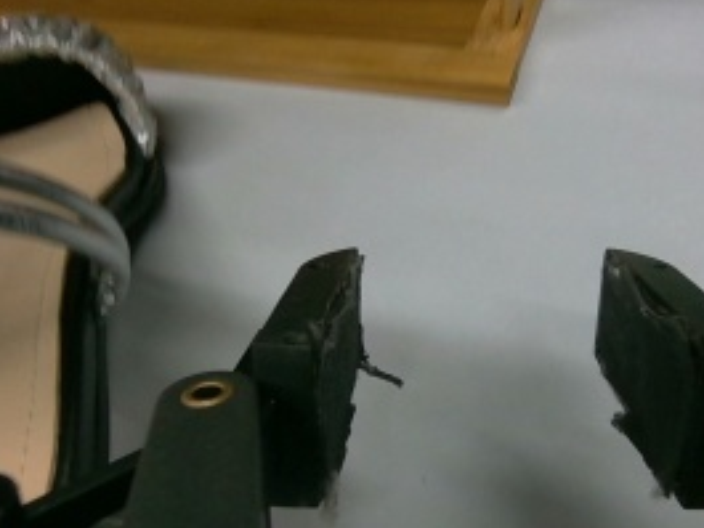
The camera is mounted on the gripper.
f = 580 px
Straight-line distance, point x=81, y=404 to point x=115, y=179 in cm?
9.7cm or so.

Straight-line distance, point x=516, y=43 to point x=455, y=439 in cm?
14.7cm or so.

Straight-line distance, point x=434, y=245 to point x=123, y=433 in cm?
9.1cm or so.

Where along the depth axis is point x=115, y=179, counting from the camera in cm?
About 18.0cm.

